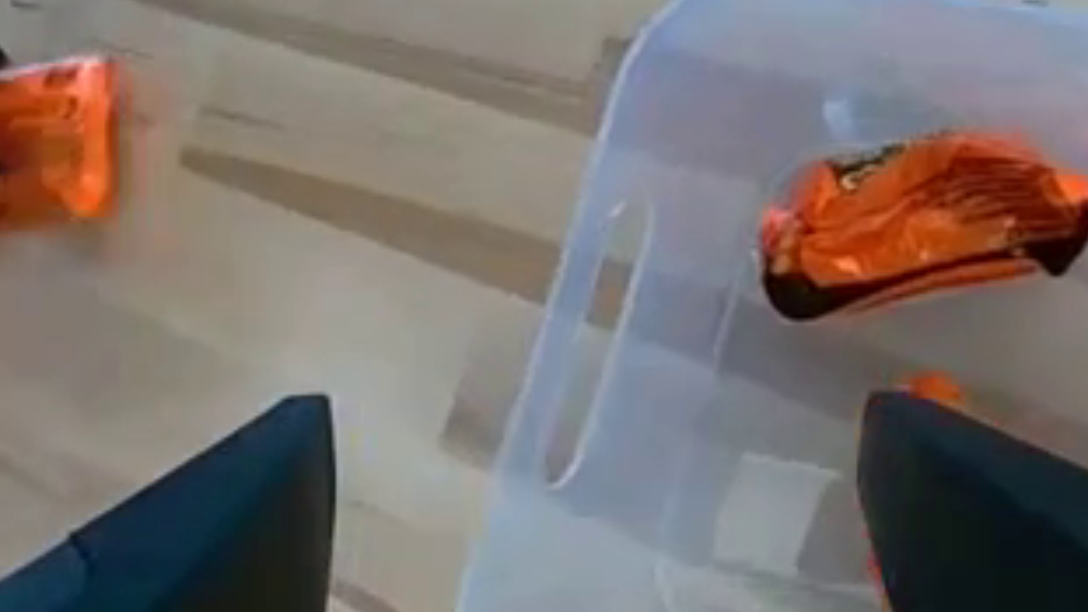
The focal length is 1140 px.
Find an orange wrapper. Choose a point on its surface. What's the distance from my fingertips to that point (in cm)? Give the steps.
Where the fingertips would meet: at (627, 445), depth ≈ 10.9 cm
Orange wrapper: at (928, 215), depth ≈ 23.2 cm
Ahead = object depth - fingertip depth = 23.2 - 10.9 = 12.3 cm
Right of the fingertips ≈ 7.3 cm
Down from the fingertips ≈ -2.6 cm
Distance = √(ahead² + right² + down²) = √(12.3² + 7.3² + (-2.6)²) = 14.5 cm
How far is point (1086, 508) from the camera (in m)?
0.080
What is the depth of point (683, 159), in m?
0.276
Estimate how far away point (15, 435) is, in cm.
34.6
